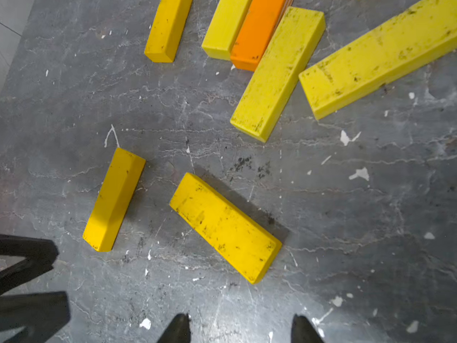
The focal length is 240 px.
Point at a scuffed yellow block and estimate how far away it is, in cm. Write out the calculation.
Location: (127, 164)
Edge pixels: (94, 248), (131, 153)
Apparent size = √((131 - 94)² + (248 - 153)²) = 102 px
Actual size ≈ 9.0 cm
Depth = focal length × actual size / apparent size = 240 × 9.0 / 102 = 21.2 cm
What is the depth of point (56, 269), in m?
0.27
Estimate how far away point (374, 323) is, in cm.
13.3
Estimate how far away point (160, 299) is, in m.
0.20
